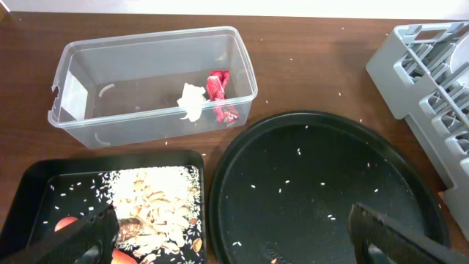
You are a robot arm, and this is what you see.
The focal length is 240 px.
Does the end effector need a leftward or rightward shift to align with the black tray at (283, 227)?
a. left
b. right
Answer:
b.
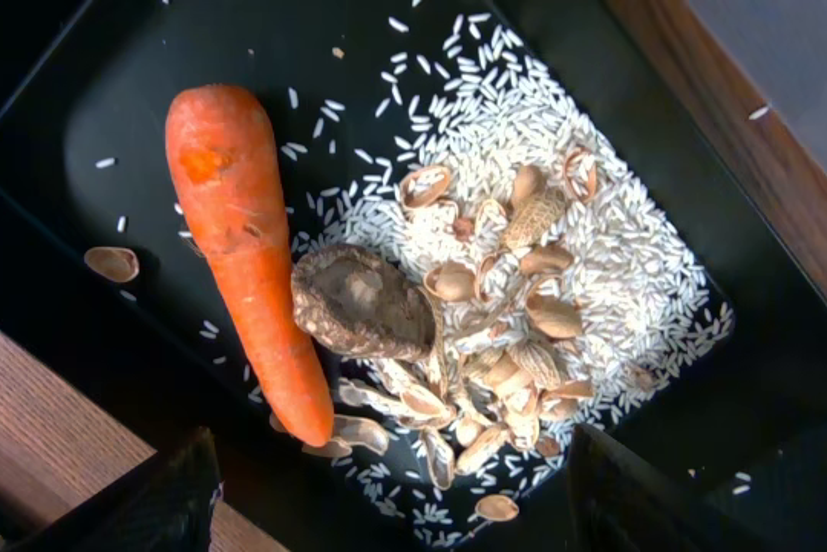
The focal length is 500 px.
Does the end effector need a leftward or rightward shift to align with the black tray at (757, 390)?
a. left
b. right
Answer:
b.
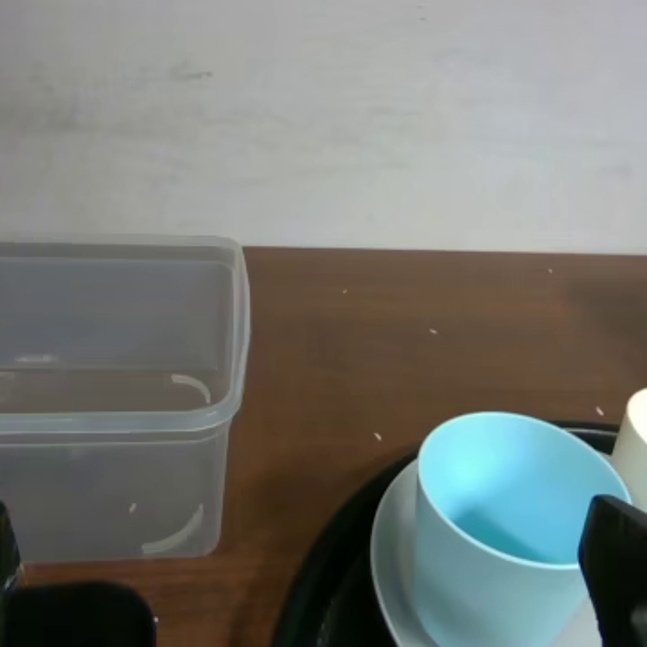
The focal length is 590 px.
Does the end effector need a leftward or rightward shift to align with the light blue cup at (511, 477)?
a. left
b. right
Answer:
b.
